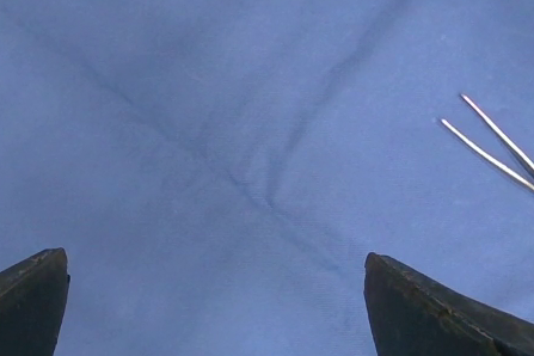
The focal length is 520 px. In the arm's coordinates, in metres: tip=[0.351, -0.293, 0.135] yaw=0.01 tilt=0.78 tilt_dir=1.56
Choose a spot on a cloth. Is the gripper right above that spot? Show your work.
Cloth: at (10, 86)
Spot straight below the gripper: (215, 216)
Error right in the image ≈ -0.098 m
Error up in the image ≈ 0.064 m
Image right, in the arm's axes = (cos(yaw), sin(yaw)) = (cos(0.01), sin(0.01)) = (1.000, 0.010)
Image up, in the arm's axes = (-sin(yaw), cos(yaw)) = (-0.010, 1.000)
Move = error right · image right + error up · image up = -0.098 · (1.000, 0.010) + 0.064 · (-0.010, 1.000) = (-0.099, 0.063) m
Goal = tip + move = (0.351, -0.293) + (-0.099, 0.063) = (0.252, -0.230) m
Length of the move = √((-0.099)² + 0.063²) = 0.117 m
Lined up (within 0.02 m)? 0.117 ≥ 0.02, so no
